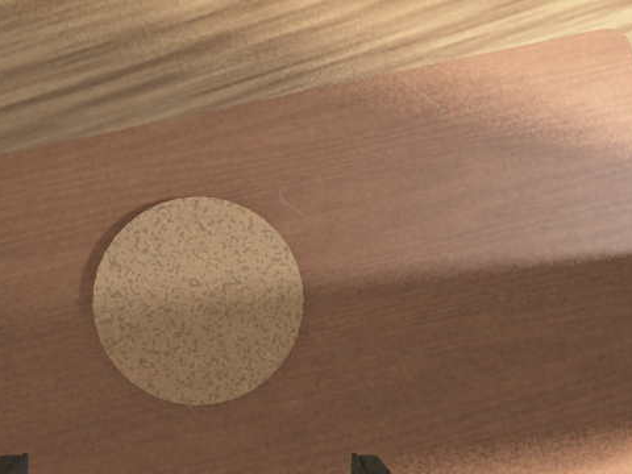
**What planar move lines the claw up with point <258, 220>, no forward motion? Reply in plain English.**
I'd say 22 mm right and 57 mm up.

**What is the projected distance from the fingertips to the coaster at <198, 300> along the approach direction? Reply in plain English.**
Close to 99 mm.

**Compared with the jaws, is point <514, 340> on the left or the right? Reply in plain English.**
Right, judging by the image.

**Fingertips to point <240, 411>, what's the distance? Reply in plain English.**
That's about 108 mm.

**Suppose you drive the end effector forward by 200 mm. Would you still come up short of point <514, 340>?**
No

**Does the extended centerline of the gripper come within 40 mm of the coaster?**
Yes

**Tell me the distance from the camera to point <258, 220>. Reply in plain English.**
I'd say 213 mm.

